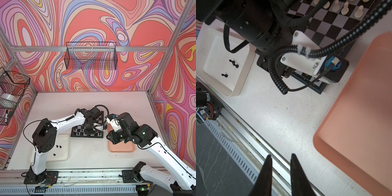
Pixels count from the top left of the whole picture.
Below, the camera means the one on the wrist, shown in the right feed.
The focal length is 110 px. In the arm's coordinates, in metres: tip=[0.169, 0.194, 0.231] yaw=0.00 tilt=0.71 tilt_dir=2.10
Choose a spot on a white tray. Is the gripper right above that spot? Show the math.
White tray: at (237, 88)
Going straight down, the gripper lands at: (312, 128)
Gap right in the picture ≈ -0.242 m
Gap up in the picture ≈ 0.118 m
Picture right, in the arm's axes = (cos(yaw), sin(yaw)) = (cos(0.00), sin(0.00)) = (1.000, 0.000)
Picture up, in the arm's axes = (-sin(yaw), cos(yaw)) = (0.000, 1.000)
Move = gap right * picture right + gap up * picture up = -0.242 * (1.000, 0.000) + 0.118 * (0.000, 1.000) = (-0.242, 0.118) m
Goal = tip + move = (0.169, 0.194) + (-0.242, 0.118) = (-0.073, 0.312) m
Length of the move = sqrt((-0.242)^2 + 0.118^2) = 0.269 m
Lined up (within 0.02 m)? 0.269 >= 0.02, so no
